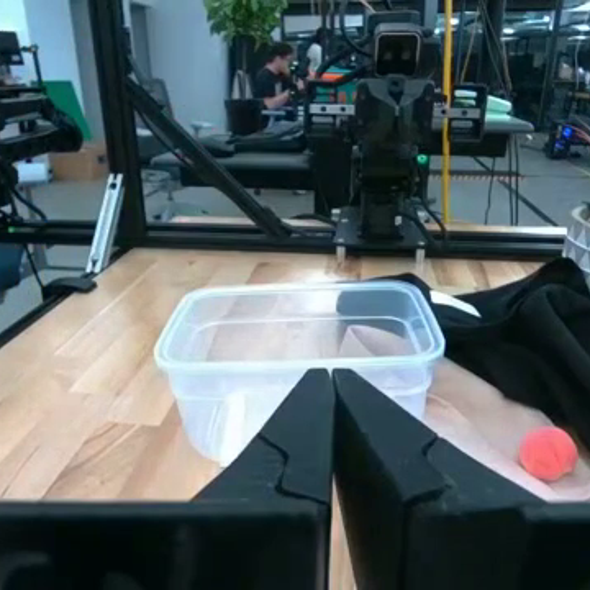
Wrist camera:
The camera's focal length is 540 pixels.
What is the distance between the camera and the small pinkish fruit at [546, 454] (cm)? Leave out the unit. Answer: 33
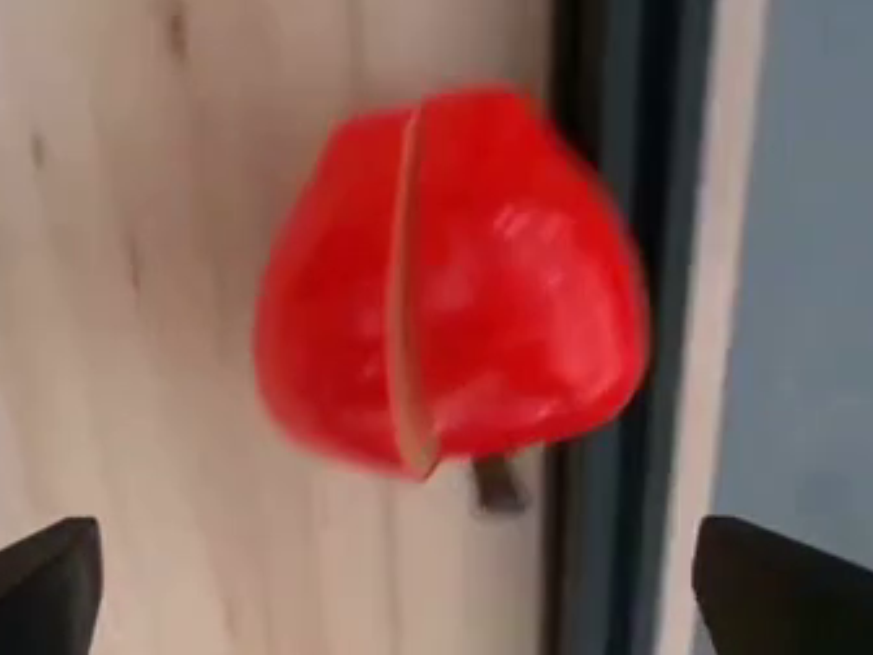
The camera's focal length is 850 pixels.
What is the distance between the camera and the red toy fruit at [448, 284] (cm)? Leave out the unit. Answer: 11
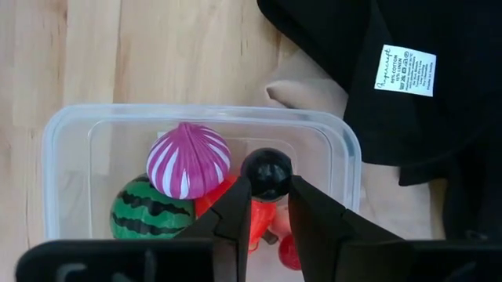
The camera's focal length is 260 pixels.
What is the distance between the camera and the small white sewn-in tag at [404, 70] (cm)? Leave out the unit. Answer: 14
